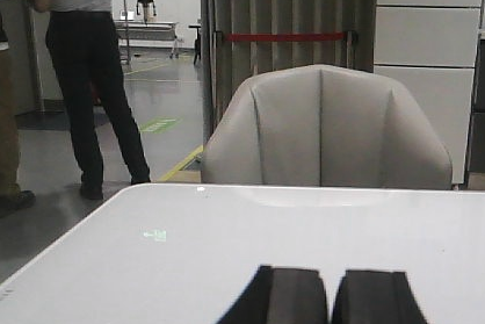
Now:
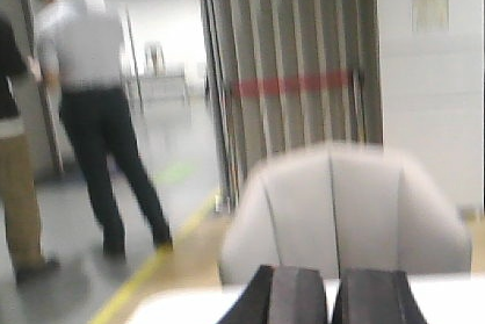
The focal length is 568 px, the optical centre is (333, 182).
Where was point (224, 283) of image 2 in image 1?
[205, 182]
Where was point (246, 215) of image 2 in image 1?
[232, 121]
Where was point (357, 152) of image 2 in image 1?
[348, 71]
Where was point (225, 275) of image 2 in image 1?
[207, 177]
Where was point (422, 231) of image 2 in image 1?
[406, 152]
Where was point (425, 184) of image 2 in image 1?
[413, 107]
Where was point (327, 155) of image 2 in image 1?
[318, 69]
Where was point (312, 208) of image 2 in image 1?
[299, 122]
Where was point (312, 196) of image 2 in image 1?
[300, 111]
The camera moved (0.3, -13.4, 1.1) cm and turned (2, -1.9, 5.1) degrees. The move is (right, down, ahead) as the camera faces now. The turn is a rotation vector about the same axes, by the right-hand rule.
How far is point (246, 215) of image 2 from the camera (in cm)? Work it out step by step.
In image 1: (232, 121)
Lens distortion: small
Corrected for the turn = (232, 121) rotated by (-2, 1.9, -5.1) degrees = (247, 150)
Parallax in y = 150 − 215 = -65 px
Pixels from centre = 150 − 182 = -32 px
Depth = (focal length × move down − pixels from centre × move ahead) ÷ parallax = (568 × (-13.4) − (-32) × 1.1) ÷ (-65) = (-7611.2 − (-35.2)) ÷ (-65) = -7576 ÷ (-65) = 116.6 cm
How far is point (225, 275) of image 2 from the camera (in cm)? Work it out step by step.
In image 1: (207, 177)
Lens distortion: small
Corrected for the turn = (207, 177) rotated by (-2, 1.9, -5.1) degrees = (227, 207)
Parallax in y = 207 − 275 = -68 px
Pixels from centre = 207 − 182 = 25 px
Depth = (focal length × move down − pixels from centre × move ahead) ÷ parallax = (568 × (-13.4) − 25 × 1.1) ÷ (-68) = (-7611.2 − 27.5) ÷ (-68) = -7638.7 ÷ (-68) = 112.3 cm
